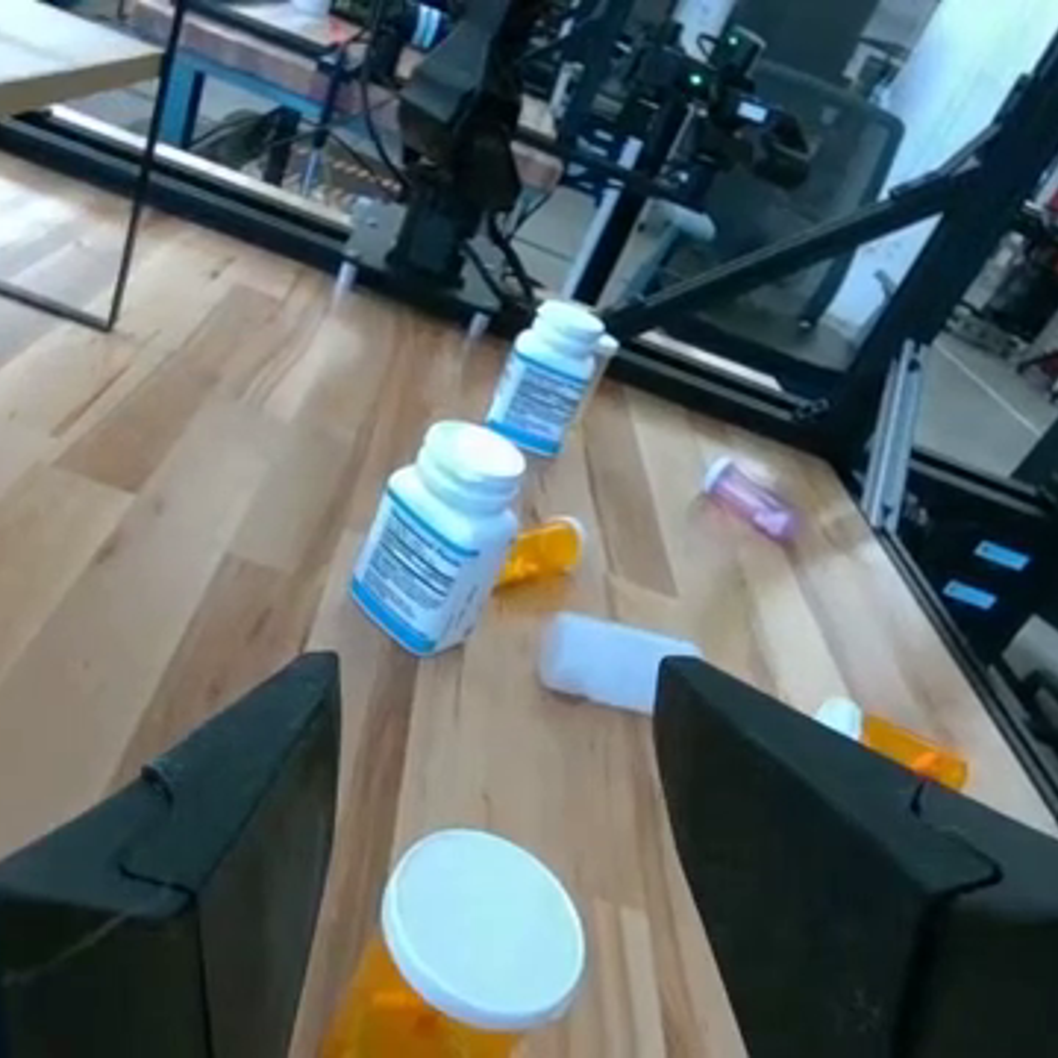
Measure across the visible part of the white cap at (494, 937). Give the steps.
Real span ~ 4.4 cm
Endpoints: (390, 885), (576, 978)
Span in pixels = sqrt((576 - 390)**2 + (978 - 885)**2) = 208 px
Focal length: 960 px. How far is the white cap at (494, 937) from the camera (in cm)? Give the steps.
Depth = focal length * real span / span in pixels = 960 * 4.4 / 208 = 20.3 cm
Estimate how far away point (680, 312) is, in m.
0.727
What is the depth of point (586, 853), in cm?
32.4
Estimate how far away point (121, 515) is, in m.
0.391
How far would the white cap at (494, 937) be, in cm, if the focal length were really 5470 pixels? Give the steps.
Depth = focal length * real span / span in pixels = 5470 * 4.4 / 208 = 115.7 cm
